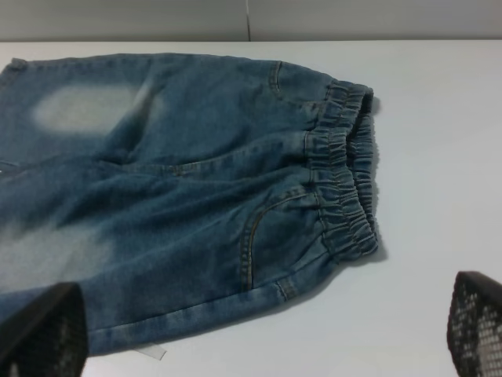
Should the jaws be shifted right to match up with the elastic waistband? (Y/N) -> Y.
